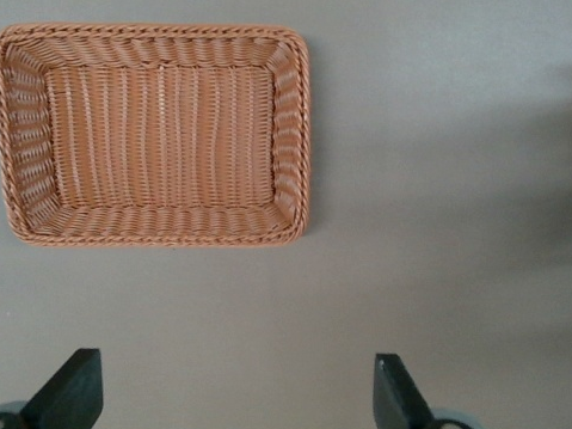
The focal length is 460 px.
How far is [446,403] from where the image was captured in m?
0.674

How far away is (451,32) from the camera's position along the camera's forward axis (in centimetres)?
57.5

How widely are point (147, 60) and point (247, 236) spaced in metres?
0.239

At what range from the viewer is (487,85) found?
0.591 m

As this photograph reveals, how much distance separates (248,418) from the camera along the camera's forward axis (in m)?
0.655

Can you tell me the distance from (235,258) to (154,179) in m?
0.146

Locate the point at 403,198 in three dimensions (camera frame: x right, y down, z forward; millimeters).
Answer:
(152, -21, 610)

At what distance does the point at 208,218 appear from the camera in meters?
0.574

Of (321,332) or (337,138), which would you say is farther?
(321,332)

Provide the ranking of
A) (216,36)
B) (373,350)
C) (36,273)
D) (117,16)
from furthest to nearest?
(373,350) → (36,273) → (117,16) → (216,36)

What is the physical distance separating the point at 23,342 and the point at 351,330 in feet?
1.454

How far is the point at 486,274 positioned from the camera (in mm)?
641

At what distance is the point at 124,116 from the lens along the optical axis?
21.96 inches

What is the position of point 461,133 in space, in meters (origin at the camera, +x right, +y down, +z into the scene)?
(0.225, -0.105, 0.600)

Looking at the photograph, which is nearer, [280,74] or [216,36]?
[216,36]

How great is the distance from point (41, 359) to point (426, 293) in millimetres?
530

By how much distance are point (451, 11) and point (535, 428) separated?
59.8cm

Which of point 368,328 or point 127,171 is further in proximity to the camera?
point 368,328

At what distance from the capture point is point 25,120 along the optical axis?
1.708 feet

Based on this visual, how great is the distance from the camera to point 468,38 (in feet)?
1.895

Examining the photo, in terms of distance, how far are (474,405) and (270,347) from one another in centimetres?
31.0

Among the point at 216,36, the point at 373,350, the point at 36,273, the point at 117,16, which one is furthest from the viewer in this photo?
the point at 373,350

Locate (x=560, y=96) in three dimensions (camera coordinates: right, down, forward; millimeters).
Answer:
(353, -152, 601)
